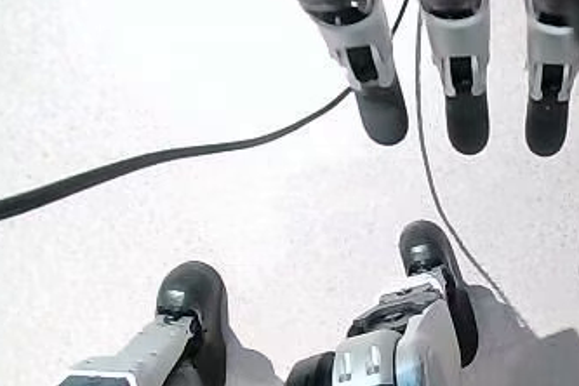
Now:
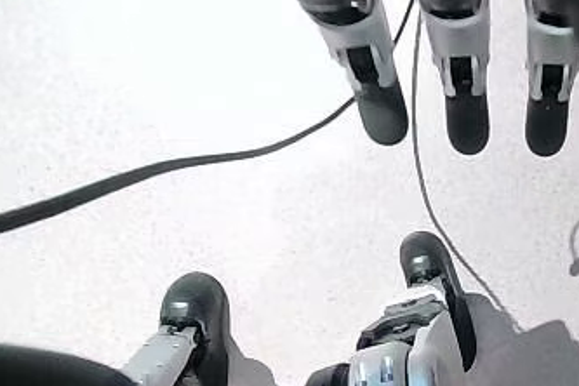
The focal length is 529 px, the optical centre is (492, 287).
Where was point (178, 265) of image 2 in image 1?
[175, 254]
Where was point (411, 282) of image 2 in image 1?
[410, 272]
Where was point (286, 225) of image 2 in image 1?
[284, 214]
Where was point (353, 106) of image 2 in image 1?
[353, 99]
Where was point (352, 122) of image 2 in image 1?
[351, 111]
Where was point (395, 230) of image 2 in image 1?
[396, 219]
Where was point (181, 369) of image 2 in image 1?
[177, 359]
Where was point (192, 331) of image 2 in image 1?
[188, 320]
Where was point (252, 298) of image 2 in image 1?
[251, 287]
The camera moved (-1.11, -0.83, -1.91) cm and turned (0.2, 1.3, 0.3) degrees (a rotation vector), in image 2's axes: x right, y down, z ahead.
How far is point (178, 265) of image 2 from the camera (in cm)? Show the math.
In image 1: (175, 254)
Lens distortion: too large to triangulate
Depth ≈ 67.1 cm
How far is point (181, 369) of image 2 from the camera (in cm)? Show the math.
In image 1: (177, 359)
Lens distortion: too large to triangulate
Depth ≈ 57.8 cm
